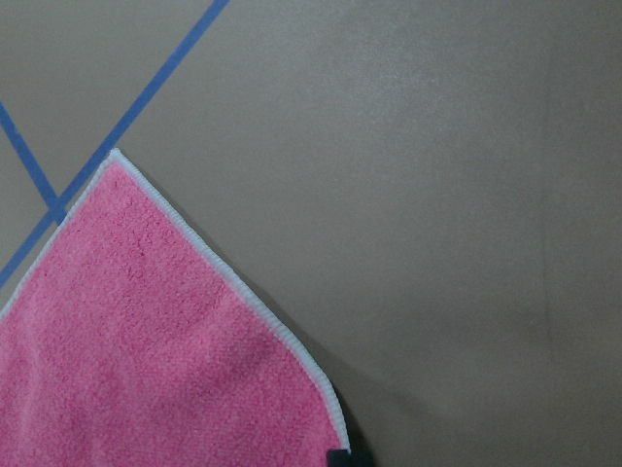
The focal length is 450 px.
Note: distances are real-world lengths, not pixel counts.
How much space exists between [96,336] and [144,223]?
0.218ft

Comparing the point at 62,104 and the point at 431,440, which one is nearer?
the point at 431,440

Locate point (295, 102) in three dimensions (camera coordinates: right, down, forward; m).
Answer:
(-0.008, -0.065, 0.226)

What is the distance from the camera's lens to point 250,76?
243 millimetres

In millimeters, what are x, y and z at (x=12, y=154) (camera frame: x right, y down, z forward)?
(-215, -56, 321)

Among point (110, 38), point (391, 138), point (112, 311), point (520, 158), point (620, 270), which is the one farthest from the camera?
point (110, 38)

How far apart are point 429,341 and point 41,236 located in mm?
250

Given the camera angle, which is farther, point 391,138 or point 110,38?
point 110,38

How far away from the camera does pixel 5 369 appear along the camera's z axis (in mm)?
272

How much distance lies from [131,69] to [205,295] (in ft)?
0.529

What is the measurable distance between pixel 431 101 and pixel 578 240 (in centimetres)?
8.2

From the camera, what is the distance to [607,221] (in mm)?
161

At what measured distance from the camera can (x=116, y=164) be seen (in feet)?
0.878

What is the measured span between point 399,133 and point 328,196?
0.043 metres

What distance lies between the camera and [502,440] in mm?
161

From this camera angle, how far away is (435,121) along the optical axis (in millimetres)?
194

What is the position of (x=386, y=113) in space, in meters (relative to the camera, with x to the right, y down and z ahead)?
(0.034, -0.054, 0.205)

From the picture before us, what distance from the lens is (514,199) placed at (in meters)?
0.175

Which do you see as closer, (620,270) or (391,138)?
(620,270)

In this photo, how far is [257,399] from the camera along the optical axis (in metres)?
0.199

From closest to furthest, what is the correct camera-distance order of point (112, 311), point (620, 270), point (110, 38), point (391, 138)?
point (620, 270)
point (391, 138)
point (112, 311)
point (110, 38)

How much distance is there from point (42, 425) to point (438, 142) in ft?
0.847

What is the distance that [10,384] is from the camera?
0.876 ft
